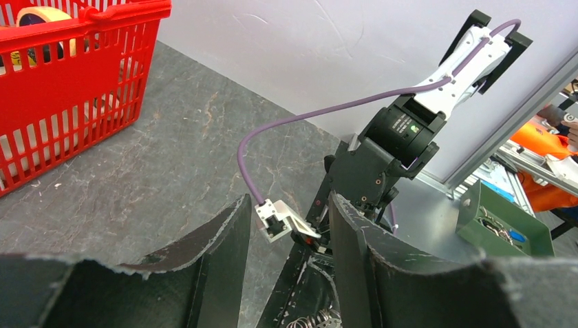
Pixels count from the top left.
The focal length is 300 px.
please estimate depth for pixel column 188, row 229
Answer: approximately 46 cm
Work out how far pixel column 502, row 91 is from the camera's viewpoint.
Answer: approximately 65 cm
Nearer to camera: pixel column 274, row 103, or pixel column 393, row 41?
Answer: pixel column 393, row 41
